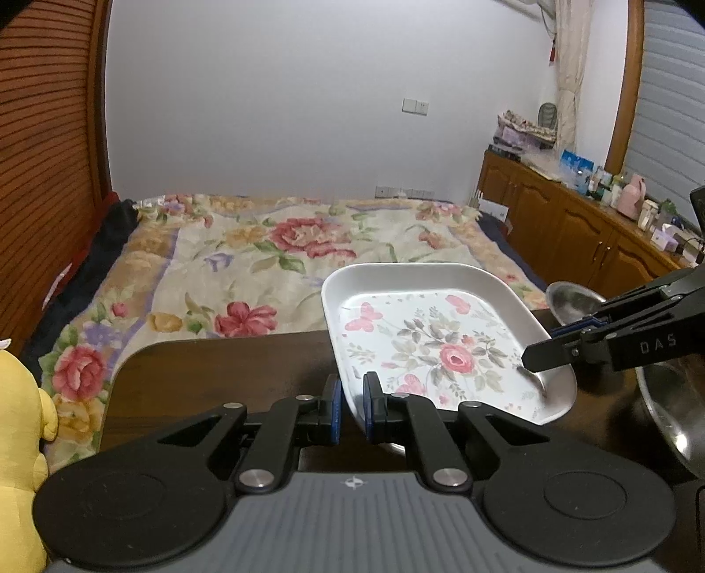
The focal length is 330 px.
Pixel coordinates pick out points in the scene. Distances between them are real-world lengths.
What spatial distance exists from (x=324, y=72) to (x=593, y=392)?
195.1cm

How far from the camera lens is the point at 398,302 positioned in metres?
0.235

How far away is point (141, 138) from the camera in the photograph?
1.454 m

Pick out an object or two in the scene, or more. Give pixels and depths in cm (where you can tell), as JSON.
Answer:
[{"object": "steel bowl", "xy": [666, 409]}, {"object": "dark wooden table", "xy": [220, 375], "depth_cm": 23.5}, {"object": "flowered cover", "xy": [286, 247], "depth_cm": 94.8}, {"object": "yellow plush toy", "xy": [17, 440]}, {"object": "white rectangular plate", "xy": [440, 347], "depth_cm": 20.6}]

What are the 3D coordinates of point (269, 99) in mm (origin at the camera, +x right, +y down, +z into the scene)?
(-491, -1177, 1555)

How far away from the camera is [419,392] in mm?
178

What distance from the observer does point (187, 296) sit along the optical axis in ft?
2.298

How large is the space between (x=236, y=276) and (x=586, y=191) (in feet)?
5.788

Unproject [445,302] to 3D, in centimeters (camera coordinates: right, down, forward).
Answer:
(6.8, -0.3, 24.2)

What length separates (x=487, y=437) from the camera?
0.075 m

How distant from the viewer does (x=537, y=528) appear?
4.0cm

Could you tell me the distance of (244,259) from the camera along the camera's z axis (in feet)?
2.859

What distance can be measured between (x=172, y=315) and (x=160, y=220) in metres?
0.477

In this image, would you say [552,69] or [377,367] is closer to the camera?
[377,367]

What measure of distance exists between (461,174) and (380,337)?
225.0 centimetres

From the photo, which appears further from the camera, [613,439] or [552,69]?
[552,69]

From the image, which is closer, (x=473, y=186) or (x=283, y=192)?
(x=283, y=192)

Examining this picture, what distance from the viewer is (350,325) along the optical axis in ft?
0.691
